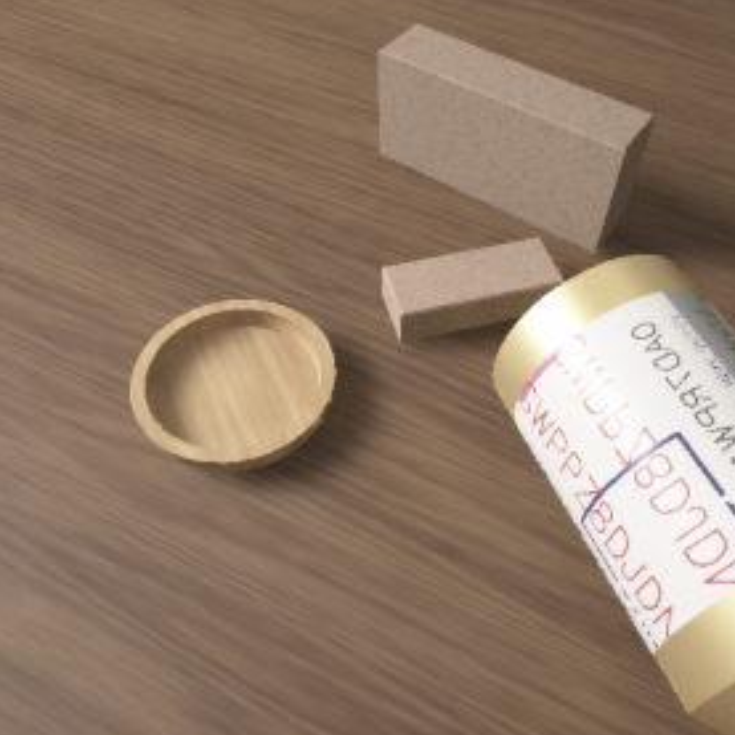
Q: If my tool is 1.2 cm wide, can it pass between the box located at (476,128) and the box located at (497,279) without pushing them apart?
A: Yes
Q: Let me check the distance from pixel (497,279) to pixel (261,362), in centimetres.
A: 9.0
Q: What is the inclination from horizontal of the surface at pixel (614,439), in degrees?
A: 49
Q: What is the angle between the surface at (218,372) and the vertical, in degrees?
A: 90
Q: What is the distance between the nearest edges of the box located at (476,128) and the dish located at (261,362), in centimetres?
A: 10.1
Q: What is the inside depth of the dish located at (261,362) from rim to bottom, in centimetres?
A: 0.8
